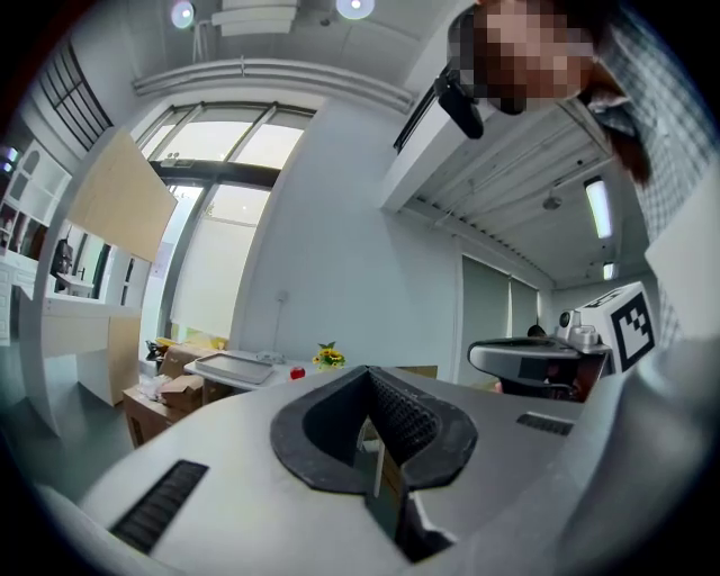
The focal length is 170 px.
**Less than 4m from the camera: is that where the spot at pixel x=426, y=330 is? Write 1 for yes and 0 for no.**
1

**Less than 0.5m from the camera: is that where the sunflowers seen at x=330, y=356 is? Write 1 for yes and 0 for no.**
0

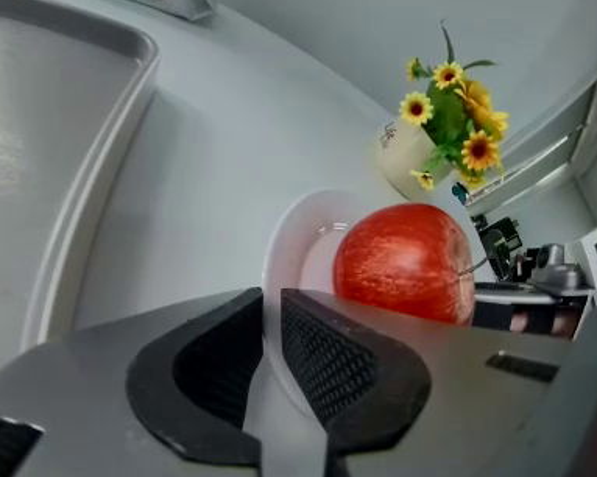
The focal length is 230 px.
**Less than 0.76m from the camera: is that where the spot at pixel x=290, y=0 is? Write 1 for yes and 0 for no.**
1

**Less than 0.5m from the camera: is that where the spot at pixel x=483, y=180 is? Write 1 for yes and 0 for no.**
1

